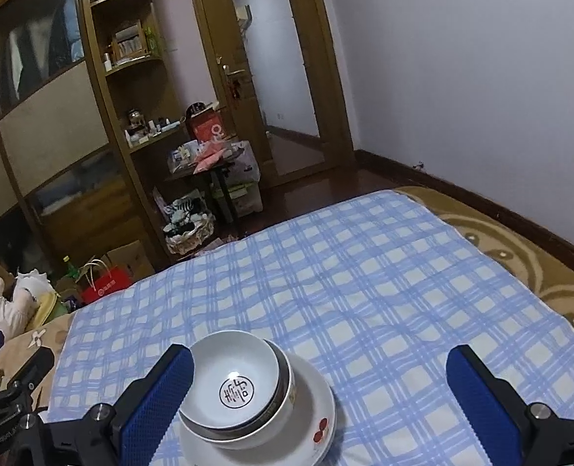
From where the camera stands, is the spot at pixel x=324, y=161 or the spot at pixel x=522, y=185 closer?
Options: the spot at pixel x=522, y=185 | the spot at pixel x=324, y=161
the spot at pixel x=522, y=185

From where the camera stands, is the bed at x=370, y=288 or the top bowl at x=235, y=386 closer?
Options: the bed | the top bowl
the top bowl

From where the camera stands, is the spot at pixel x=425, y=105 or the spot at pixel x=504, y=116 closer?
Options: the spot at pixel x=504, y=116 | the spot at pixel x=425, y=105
the spot at pixel x=504, y=116

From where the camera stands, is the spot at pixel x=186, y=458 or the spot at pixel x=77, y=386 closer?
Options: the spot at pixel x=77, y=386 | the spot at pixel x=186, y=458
the spot at pixel x=186, y=458

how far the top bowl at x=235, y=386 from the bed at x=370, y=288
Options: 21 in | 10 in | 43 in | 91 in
10 in

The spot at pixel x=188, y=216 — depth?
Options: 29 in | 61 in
61 in

